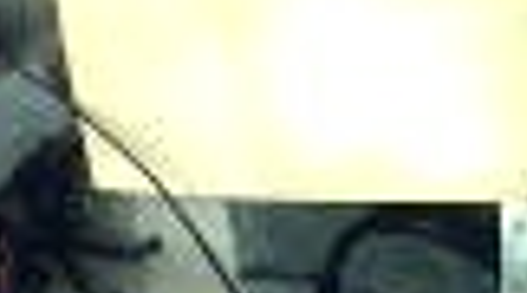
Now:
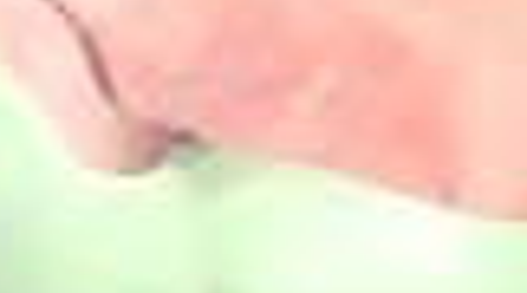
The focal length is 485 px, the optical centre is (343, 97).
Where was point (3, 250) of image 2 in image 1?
out of view
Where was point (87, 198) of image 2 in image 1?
out of view
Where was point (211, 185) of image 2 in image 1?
out of view
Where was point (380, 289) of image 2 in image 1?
out of view
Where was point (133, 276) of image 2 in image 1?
out of view
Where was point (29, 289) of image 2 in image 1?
out of view
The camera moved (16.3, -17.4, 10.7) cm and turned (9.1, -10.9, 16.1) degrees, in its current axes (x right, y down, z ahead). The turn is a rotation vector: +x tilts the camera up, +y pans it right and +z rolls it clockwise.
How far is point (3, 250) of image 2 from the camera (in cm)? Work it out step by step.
Match in image 1: out of view, so can't triangulate
Depth: about 24.0 cm
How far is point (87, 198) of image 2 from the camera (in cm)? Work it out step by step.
Match in image 1: out of view, so can't triangulate
Depth: about 18.1 cm
